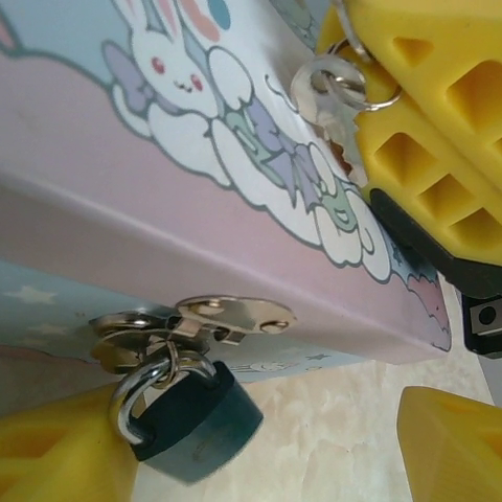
Given the brass hasp and the small silvery key, the object more distant from the gripper's fingertips is the small silvery key.
The depth of the pale blue cartoon tin at column 98, row 178 relative to the teal-blue padlock, from the camera's perspective: closer.
As viewed by the camera, the gripper fingers sit, relative to the teal-blue padlock, on the right.
Compared with the jaws, the pale blue cartoon tin at column 98, row 178 is further to the left in the image.
The vertical direction in the image that takes the gripper toward the pale blue cartoon tin at column 98, row 178 is up.
In image terms, the vertical direction the pale blue cartoon tin at column 98, row 178 must move to reach the teal-blue padlock is down.
